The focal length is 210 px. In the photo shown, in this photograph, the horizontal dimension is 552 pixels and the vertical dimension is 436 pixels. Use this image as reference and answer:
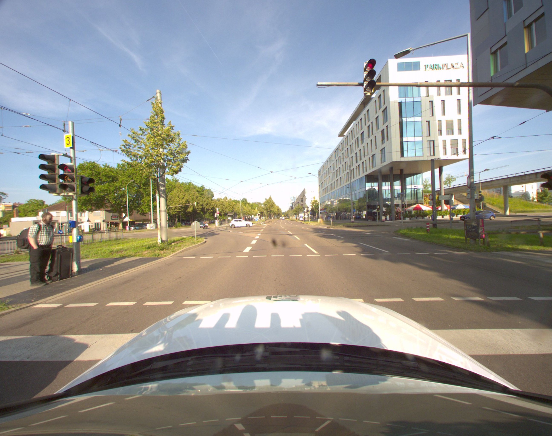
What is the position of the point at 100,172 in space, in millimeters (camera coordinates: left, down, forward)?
(35285, -8659, 40566)

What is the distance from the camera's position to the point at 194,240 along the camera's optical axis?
548 inches

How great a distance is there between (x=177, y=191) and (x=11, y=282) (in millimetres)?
56196

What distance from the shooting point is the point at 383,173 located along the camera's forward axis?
47.7 m

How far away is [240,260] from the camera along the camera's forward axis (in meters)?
7.41

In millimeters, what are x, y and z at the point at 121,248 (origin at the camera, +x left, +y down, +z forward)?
(8807, 1740, 11470)

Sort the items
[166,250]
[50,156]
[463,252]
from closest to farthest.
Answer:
[50,156]
[463,252]
[166,250]

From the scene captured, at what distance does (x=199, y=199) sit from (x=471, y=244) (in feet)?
218

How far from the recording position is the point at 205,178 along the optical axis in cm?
2478

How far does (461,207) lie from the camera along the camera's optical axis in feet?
133

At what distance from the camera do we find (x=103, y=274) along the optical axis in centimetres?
586

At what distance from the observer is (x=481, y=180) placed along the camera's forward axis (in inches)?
1687

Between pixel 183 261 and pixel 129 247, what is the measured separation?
694 cm

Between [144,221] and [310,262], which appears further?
[144,221]

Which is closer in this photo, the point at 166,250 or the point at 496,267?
the point at 496,267

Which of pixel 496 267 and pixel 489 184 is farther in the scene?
pixel 489 184

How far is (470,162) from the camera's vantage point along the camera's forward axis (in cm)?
945

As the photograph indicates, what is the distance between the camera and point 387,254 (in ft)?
26.5

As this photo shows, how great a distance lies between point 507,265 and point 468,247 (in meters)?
2.82

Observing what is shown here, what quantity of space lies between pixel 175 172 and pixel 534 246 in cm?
1558

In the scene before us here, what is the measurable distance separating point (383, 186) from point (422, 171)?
901 centimetres

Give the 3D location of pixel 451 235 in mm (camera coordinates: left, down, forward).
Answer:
(-10267, 1140, 12361)

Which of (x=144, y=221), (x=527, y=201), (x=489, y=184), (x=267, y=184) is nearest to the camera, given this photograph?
(x=267, y=184)
